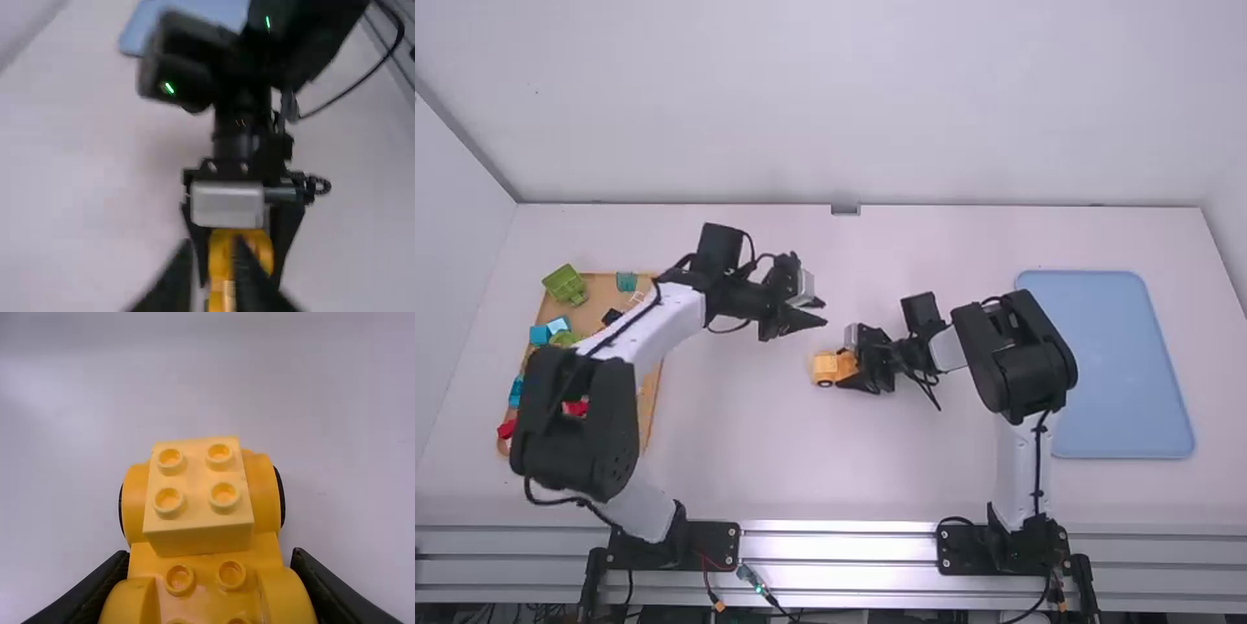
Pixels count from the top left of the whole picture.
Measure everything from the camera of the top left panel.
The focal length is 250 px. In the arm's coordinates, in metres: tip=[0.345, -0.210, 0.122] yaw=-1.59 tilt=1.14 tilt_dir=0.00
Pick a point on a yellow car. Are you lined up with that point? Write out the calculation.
Yellow car: pixel (220, 250)
Going straight down, the gripper lands at: (220, 307)
Offset right in the image ≈ 0.001 m
Offset up in the image ≈ 0.043 m
Image right, in the arm's axes = (cos(yaw), sin(yaw)) = (cos(-1.59), sin(-1.59)) = (-0.019, -1.000)
Image up, in the arm's axes = (-sin(yaw), cos(yaw)) = (1.000, -0.019)
Move = offset right · image right + offset up · image up = 0.001 · (-0.019, -1.000) + 0.043 · (1.000, -0.019) = (0.043, -0.002) m
Target = tip + move = (0.345, -0.210) + (0.043, -0.002) = (0.388, -0.212) m
Distance to move = √(0.043² + (-0.002)²) = 0.043 m
Lined up (within 0.02 m)? 0.043 ≥ 0.02, so no
